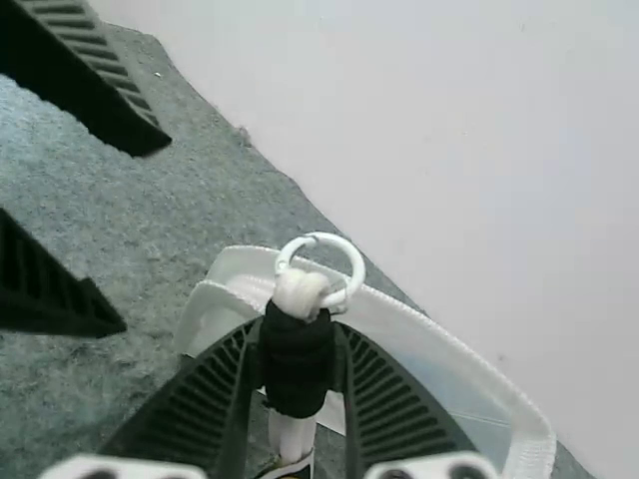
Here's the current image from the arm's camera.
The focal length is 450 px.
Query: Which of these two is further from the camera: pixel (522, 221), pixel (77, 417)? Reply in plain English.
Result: The more distant is pixel (522, 221).
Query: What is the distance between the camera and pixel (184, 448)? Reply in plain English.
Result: Approximately 3.2 inches.
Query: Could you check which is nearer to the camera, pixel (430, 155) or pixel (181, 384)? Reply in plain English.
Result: Pixel (181, 384) is nearer the lens.
